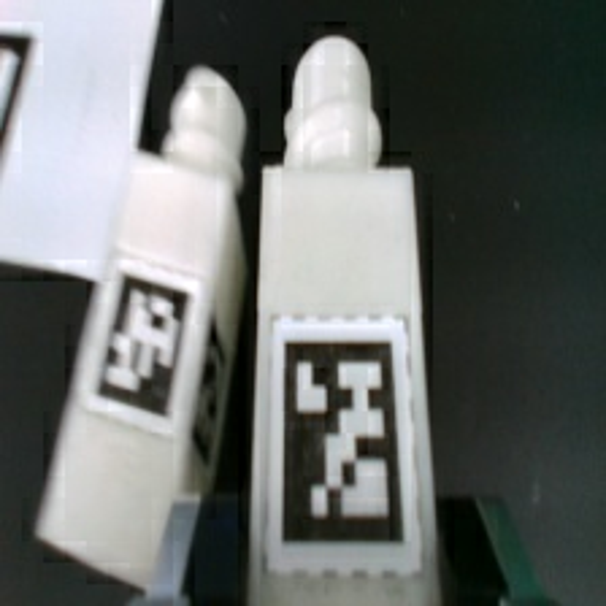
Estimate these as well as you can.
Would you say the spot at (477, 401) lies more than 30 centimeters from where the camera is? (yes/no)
no

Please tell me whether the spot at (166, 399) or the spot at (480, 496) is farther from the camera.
spot at (480, 496)

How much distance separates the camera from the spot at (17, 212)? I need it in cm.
15.5

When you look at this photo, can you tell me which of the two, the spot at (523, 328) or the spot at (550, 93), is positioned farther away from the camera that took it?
spot at (550, 93)

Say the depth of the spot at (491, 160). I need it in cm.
15.9

